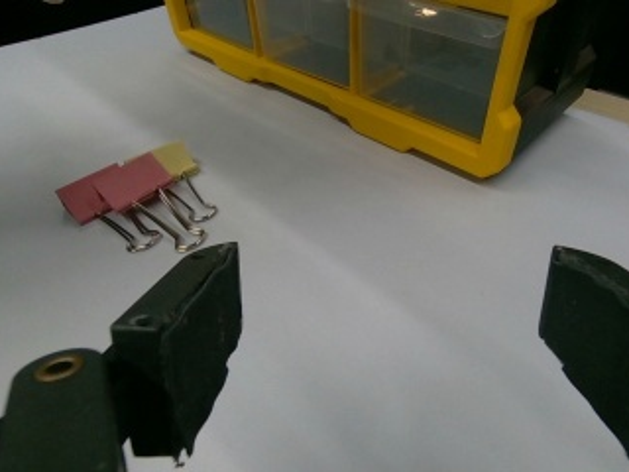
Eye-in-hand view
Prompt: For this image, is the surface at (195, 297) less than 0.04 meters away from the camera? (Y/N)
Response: N

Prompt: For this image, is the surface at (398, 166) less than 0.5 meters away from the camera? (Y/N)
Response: Y

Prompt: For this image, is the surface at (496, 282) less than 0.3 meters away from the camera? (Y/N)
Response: Y

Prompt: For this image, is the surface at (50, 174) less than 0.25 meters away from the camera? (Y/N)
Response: N

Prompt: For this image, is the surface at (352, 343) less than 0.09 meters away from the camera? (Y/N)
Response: N

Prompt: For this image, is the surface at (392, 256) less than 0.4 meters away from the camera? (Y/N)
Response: Y

